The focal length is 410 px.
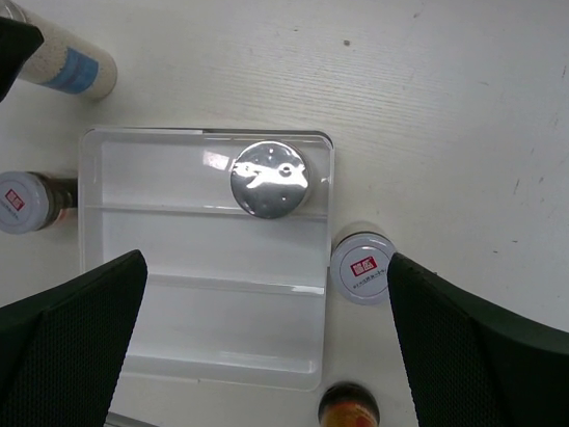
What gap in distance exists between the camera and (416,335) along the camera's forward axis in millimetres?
115

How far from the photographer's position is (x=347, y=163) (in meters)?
0.435

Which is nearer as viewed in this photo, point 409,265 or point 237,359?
point 409,265

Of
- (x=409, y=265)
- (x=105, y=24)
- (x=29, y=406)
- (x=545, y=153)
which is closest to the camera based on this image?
(x=29, y=406)

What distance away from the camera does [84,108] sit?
0.471m

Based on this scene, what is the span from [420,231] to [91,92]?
38.4cm

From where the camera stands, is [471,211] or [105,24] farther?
[105,24]

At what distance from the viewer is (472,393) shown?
0.081 metres

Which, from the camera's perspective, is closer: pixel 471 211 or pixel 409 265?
pixel 409 265

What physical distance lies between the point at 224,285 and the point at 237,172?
203 mm

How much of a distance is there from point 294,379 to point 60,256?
316 millimetres

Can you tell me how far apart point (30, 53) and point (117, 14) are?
0.626 feet

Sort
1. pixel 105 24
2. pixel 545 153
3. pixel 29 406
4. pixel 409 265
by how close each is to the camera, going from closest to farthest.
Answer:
1. pixel 29 406
2. pixel 409 265
3. pixel 545 153
4. pixel 105 24

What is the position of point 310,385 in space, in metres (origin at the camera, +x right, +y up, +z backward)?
(0.028, -0.183, -0.429)

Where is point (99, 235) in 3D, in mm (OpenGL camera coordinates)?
(-214, -25, -466)

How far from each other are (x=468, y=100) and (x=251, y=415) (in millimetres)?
423

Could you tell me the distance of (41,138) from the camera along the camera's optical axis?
18.97 inches

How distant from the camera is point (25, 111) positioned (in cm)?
48.2

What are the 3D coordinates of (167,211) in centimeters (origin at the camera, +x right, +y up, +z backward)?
(-13.2, 0.2, -46.1)

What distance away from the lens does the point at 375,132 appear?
1.405ft

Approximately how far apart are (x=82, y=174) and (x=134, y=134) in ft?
0.233

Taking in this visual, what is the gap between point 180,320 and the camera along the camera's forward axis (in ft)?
1.547

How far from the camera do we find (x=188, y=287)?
0.466m
